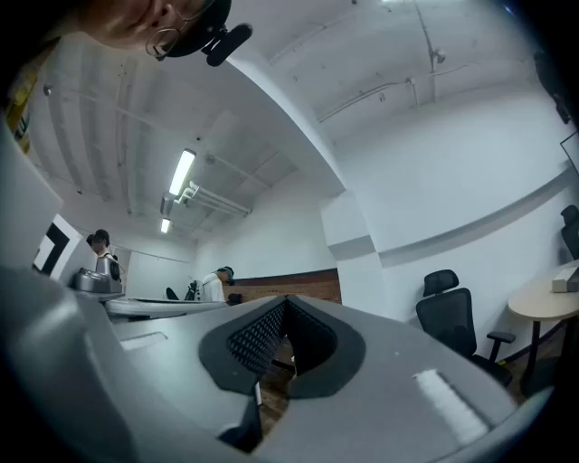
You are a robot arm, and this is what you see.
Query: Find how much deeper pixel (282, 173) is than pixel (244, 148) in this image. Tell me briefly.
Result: Estimated 0.40 meters.
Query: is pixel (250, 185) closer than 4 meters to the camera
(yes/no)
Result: Yes.
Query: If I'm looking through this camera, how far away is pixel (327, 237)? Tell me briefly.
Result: Close to 1.29 meters.
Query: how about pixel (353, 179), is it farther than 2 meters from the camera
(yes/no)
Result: No.
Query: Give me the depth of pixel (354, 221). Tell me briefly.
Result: The camera is 1.16 meters from pixel (354, 221).
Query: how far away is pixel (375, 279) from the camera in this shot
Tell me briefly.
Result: Its depth is about 1.03 meters.
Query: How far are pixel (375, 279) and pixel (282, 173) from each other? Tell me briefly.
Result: Roughly 2.10 meters in a straight line.
